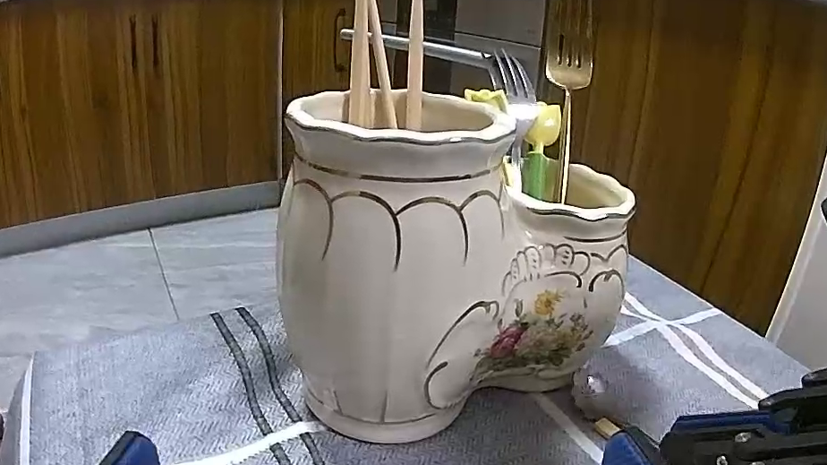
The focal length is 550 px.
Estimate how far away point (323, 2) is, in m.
1.206
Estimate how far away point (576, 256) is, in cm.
22.4
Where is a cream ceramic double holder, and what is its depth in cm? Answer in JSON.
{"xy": [430, 282], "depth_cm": 18.3}
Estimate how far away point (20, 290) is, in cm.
124.3
